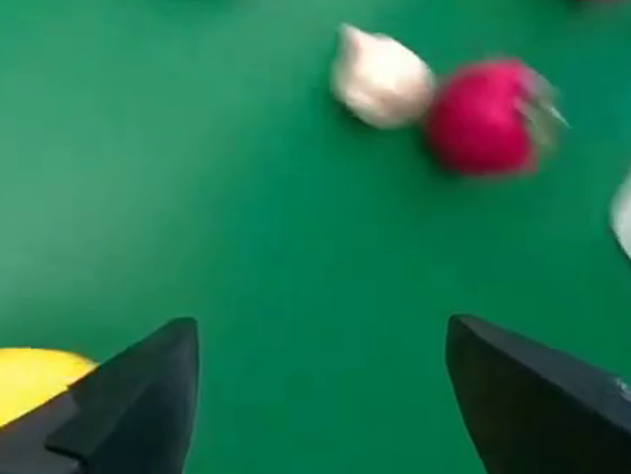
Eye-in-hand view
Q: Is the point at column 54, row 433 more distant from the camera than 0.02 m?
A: yes
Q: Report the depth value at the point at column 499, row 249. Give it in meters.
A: 0.376
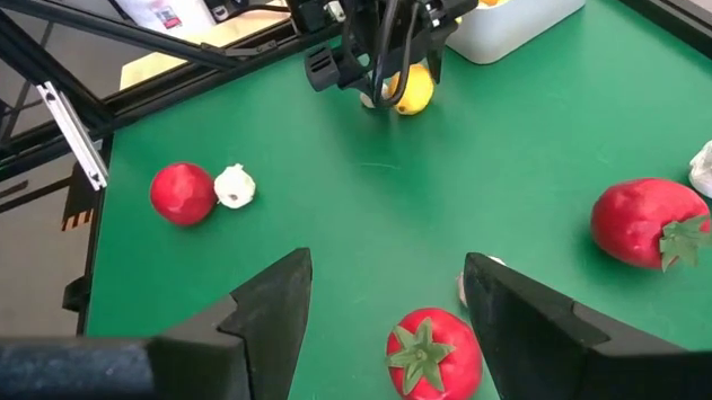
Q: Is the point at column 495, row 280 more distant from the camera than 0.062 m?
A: yes
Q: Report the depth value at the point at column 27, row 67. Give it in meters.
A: 0.471
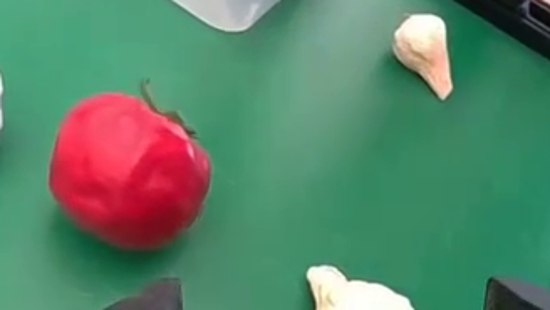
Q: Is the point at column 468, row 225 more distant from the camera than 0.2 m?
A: yes
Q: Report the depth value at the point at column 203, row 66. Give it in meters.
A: 0.360
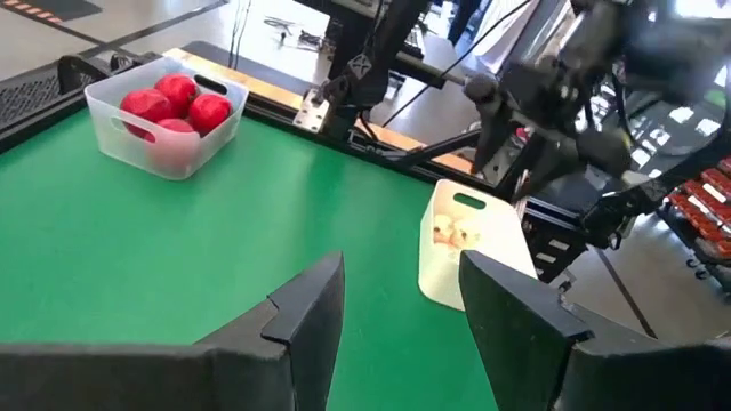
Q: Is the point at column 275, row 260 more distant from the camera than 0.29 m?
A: yes
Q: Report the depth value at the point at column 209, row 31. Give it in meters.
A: 2.847
